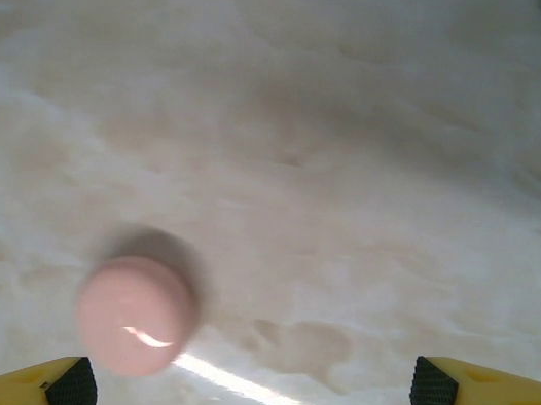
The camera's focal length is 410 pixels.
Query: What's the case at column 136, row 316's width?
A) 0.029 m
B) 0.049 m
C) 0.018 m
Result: B
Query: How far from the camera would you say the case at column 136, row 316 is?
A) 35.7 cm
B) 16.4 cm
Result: B
